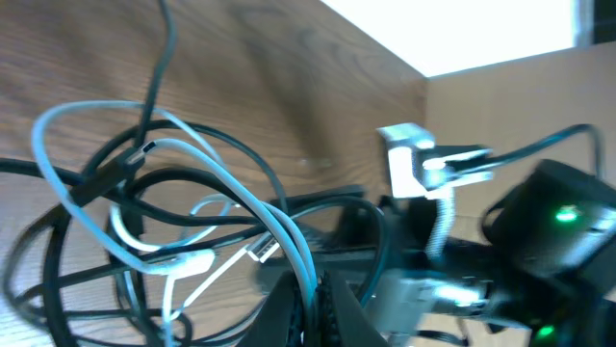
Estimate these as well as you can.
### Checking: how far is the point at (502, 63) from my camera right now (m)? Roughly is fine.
0.82 m, roughly.

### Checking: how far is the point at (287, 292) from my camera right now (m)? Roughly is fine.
0.08 m, roughly.

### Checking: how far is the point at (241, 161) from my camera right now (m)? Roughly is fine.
0.46 m, roughly.

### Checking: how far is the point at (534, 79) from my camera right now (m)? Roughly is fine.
0.77 m, roughly.

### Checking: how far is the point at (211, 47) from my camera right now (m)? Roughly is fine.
0.41 m, roughly.

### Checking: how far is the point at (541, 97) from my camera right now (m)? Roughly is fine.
0.75 m, roughly.

